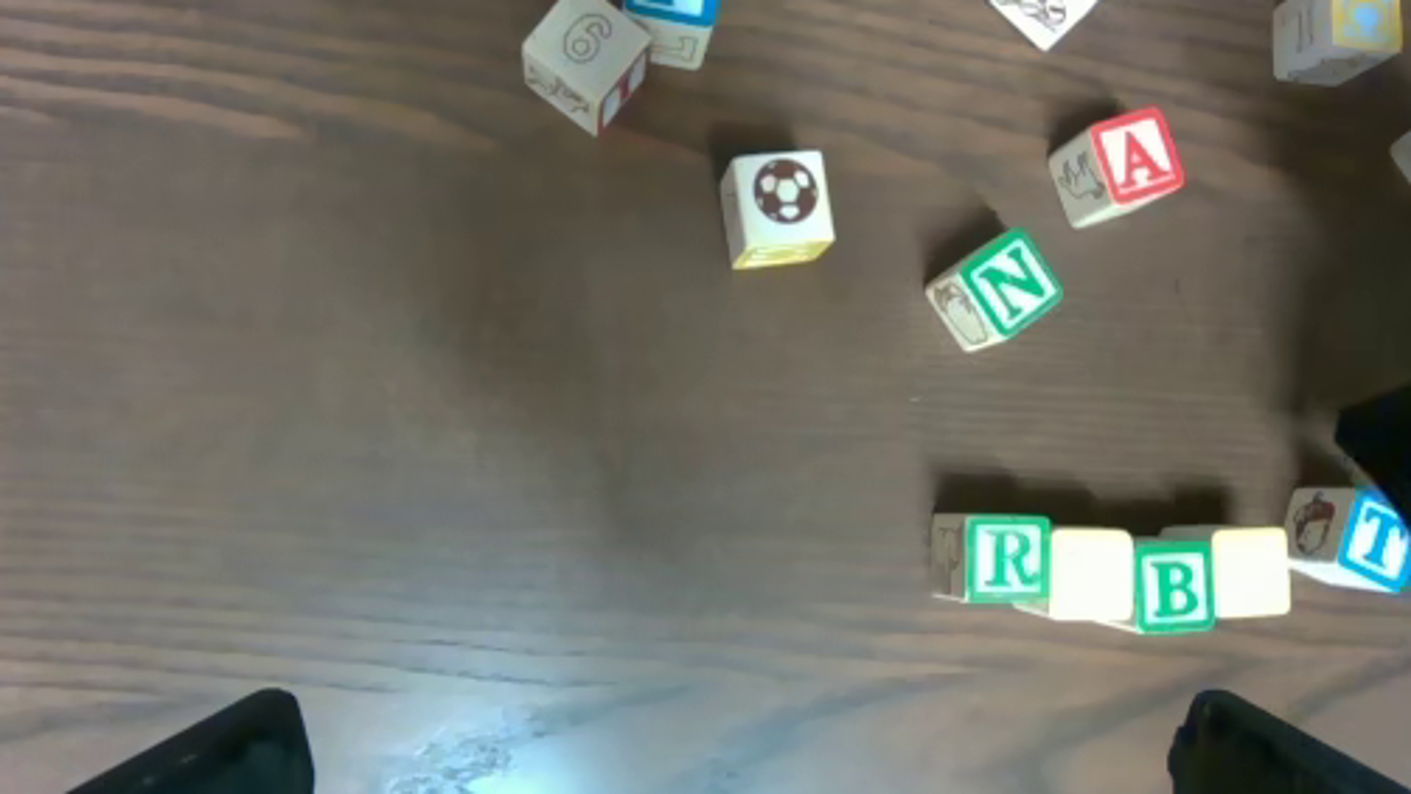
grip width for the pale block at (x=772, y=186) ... 3.4 cm.
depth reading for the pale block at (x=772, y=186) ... 29.4 cm.
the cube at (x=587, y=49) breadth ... 3.4 cm.
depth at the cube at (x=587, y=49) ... 28.8 cm.
